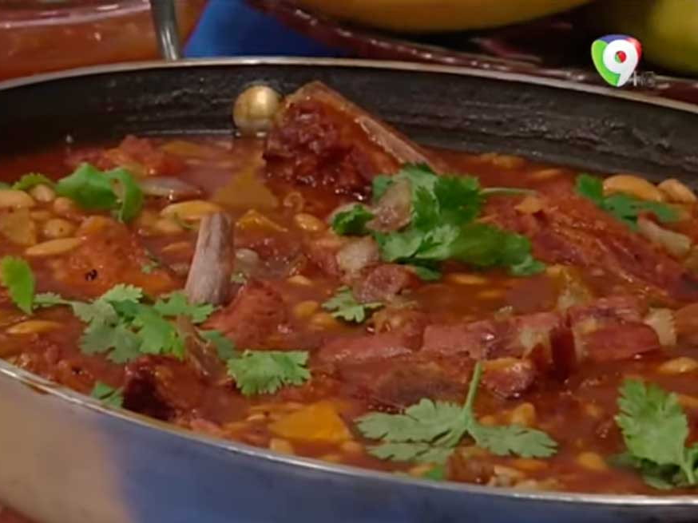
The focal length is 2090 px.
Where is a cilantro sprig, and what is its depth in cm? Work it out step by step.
Position in the image: (448, 432)
Endpoints: (358, 425), (555, 443)
Size in the image = sqrt((555 - 358)^2 + (443 - 425)^2) = 198 px
True size ≈ 5.5 cm
Depth = focal length * true size / size in the image = 2090 * 5.5 / 198 = 58.1 cm
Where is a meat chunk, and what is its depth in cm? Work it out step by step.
Position in the image: (335, 144)
Endpoints: (271, 130), (442, 167)
Size in the image = sqrt((442 - 271)^2 + (167 - 130)^2) = 175 px
True size ≈ 6.5 cm
Depth = focal length * true size / size in the image = 2090 * 6.5 / 175 = 77.6 cm
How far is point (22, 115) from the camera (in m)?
0.792
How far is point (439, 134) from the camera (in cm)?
84.5
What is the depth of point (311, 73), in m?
0.838
